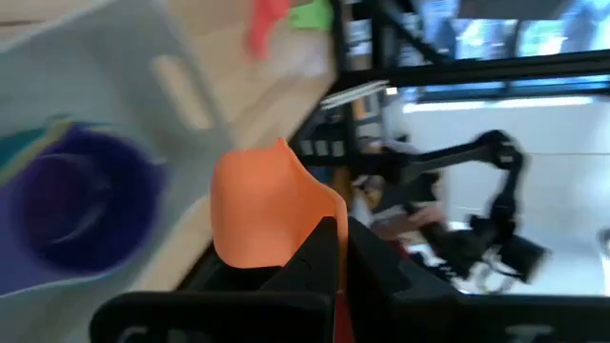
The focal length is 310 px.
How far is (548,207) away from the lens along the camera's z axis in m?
2.67

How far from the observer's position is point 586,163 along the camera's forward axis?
8.108 ft

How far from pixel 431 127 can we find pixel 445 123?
0.14m

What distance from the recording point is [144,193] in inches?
8.30

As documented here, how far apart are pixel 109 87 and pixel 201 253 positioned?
0.647 ft

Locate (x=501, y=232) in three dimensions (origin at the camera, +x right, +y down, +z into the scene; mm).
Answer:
(381, 112, 598)

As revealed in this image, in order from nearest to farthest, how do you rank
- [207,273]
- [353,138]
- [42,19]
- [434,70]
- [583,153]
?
[42,19] < [207,273] < [434,70] < [353,138] < [583,153]

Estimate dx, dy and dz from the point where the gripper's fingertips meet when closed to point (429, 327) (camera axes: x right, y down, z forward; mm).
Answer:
(7, 2, -67)

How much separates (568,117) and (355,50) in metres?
2.77

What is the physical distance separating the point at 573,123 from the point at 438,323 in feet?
11.05

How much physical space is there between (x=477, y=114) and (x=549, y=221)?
114.6 centimetres

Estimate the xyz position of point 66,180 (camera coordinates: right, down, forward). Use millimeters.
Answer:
(-165, 4, 208)

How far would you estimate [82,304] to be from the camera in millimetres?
195

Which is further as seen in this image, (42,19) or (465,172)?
(465,172)

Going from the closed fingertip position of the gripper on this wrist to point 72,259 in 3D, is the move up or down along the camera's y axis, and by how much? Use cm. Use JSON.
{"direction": "down", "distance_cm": 3.7}

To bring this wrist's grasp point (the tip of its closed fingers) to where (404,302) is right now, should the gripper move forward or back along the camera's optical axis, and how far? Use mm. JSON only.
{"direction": "back", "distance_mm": 57}

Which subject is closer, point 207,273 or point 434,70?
point 207,273

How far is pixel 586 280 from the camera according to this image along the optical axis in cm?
253.5

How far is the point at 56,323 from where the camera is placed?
0.622 ft

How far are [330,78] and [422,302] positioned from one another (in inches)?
27.64

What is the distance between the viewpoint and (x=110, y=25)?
235mm

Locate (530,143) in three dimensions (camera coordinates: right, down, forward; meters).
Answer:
(1.948, -0.274, 2.663)

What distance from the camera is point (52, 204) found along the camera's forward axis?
201 mm

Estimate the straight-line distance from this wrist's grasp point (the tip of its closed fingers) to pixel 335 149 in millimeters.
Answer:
741

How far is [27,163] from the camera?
18.7 centimetres

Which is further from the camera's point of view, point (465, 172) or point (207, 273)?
point (465, 172)

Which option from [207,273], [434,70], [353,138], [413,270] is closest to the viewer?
[413,270]
